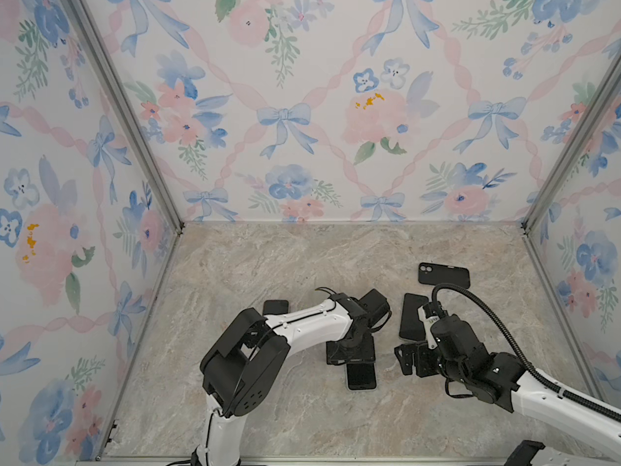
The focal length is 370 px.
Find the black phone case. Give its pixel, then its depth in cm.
(458, 277), 110.3 cm
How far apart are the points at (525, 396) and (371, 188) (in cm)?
78.0
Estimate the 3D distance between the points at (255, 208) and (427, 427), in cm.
82.5
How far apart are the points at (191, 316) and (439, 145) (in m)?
0.85
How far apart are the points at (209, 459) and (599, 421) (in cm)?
58.1
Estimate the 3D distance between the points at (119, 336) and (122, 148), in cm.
49.0
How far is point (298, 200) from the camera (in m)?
1.20
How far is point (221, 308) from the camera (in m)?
1.03
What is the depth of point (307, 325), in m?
0.58
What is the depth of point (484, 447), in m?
0.81
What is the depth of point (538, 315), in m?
1.02
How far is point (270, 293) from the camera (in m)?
1.06
